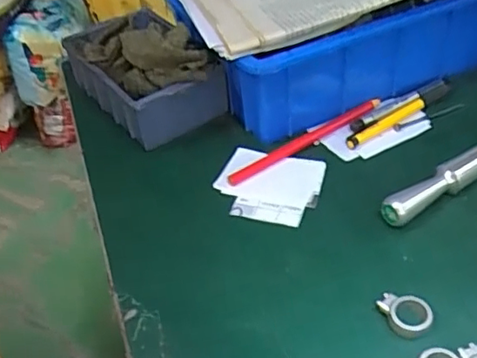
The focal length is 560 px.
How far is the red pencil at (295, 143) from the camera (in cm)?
46.7
